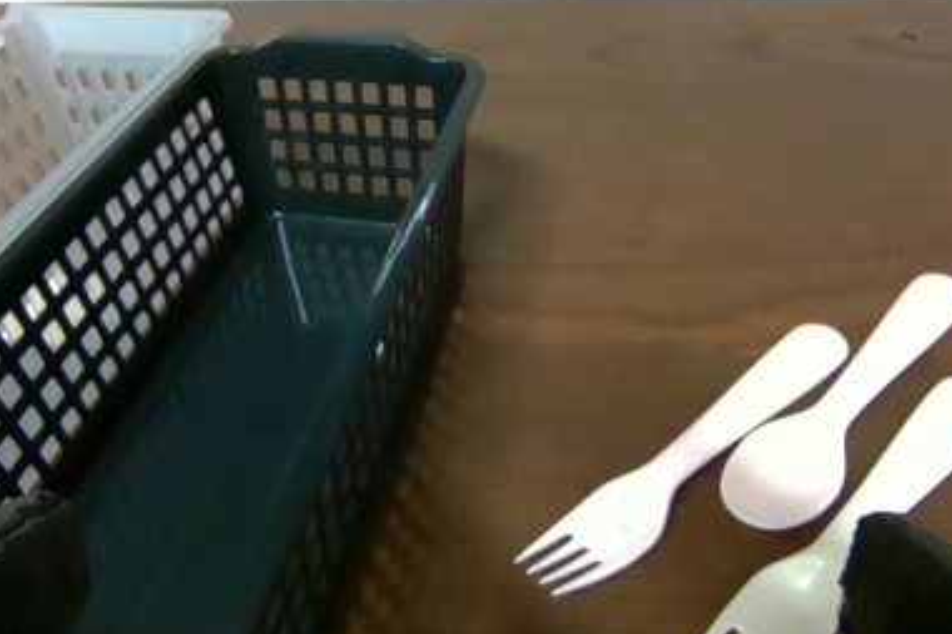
The forks at (682,459), left or right of the fingertips, and how much? Write numbers in words. Answer: Eight centimetres to the right
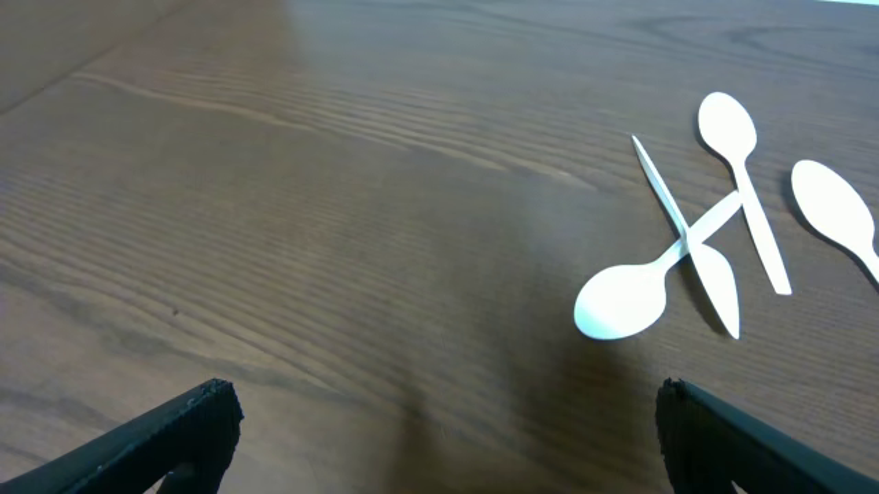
The white spoons at (692,246), left or right of the fingertips, and how much? Write numbers in words. Answer: Fourteen centimetres to the right
